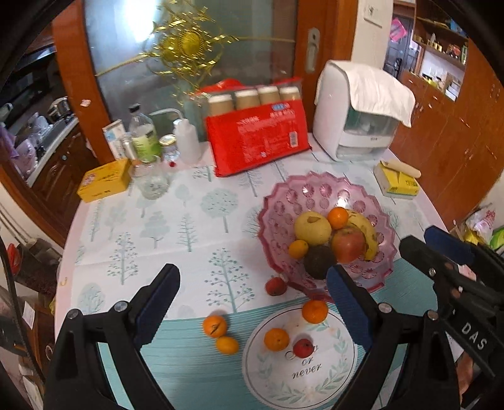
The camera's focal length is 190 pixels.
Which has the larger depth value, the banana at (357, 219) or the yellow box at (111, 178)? the yellow box
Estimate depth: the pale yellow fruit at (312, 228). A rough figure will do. approx. 33cm
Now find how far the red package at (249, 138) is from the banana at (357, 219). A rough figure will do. approx. 30cm
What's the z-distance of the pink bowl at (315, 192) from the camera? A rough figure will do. approx. 41cm
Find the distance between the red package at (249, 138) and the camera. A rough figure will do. approx. 44cm
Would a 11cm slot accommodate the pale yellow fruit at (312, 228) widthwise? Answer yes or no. yes
